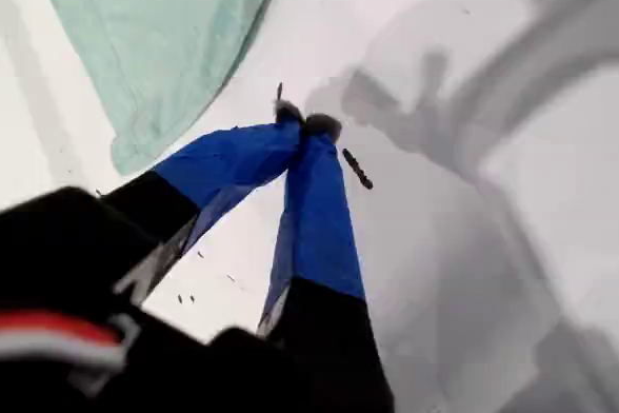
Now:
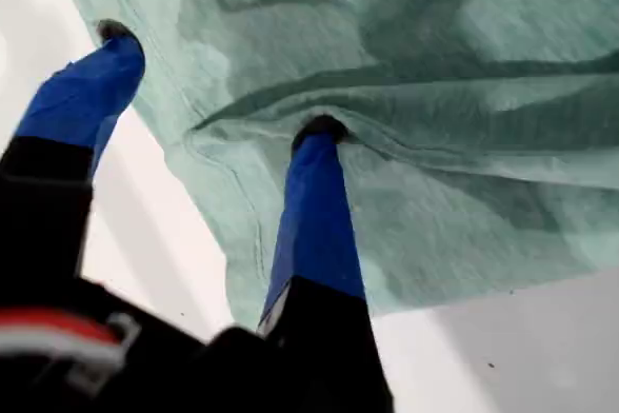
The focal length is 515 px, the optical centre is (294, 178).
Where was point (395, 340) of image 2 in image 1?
[148, 73]
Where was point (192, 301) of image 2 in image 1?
[54, 152]
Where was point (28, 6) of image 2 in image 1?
out of view
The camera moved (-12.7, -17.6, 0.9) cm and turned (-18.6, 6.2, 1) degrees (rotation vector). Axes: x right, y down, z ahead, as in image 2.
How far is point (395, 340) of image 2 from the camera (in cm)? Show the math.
Same point in image 1: (148, 73)
Lens distortion: small
Without the rotation = (148, 73) rotated by (18.6, -6.2, -1) degrees = (57, -126)
Shift in y = -126 − 340 = -466 px
Pixels from centre = -126 − 178 = -304 px
Depth = (focal length × move down − pixels from centre × move ahead) / shift = (515 × (-17.6) − (-304) × 0.9) / (-466) = (-9064 − (-273.6)) / (-466) = -8790.4 / (-466) = 18.9 cm
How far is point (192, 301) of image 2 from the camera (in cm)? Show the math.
Same point in image 1: (54, 152)
Lens distortion: small
Without the rotation = (54, 152) rotated by (18.6, -6.2, -1) degrees = (-42, -27)
Shift in y = -27 − 301 = -328 px
Pixels from centre = -27 − 178 = -205 px
Depth = (focal length × move down − pixels from centre × move ahead) / shift = (515 × (-17.6) − (-205) × 0.9) / (-328) = (-9064 − (-184.5)) / (-328) = -8879.5 / (-328) = 27.1 cm
